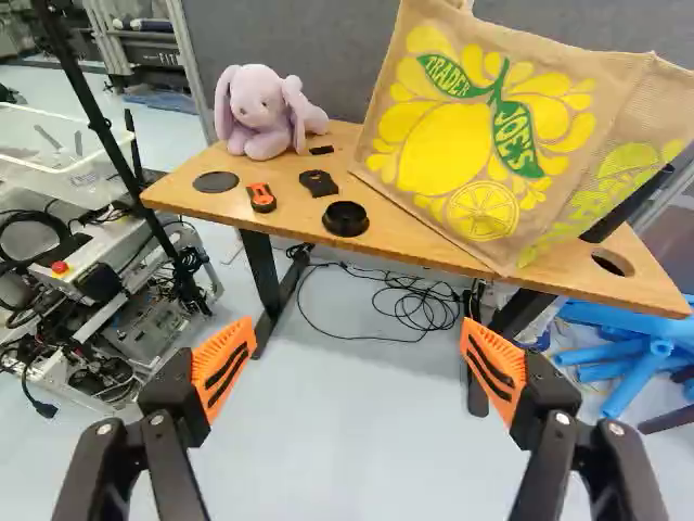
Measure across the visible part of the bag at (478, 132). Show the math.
Actual size ≈ 45.3 cm
Edge pixels: (371, 100), (641, 183)
Apparent size = √((641 − 371)² + (183 − 100)²) = 282 px
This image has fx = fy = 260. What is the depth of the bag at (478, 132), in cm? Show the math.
Distance = focal length × actual size ÷ apparent size = 260 × 45.3 ÷ 282 = 41.8 cm
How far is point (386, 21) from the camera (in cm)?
75.5
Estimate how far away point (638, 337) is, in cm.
102.7
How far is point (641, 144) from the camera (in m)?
0.284
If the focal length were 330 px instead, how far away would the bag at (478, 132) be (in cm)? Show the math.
Distance = focal length × actual size ÷ apparent size = 330 × 45.3 ÷ 282 = 53.0 cm
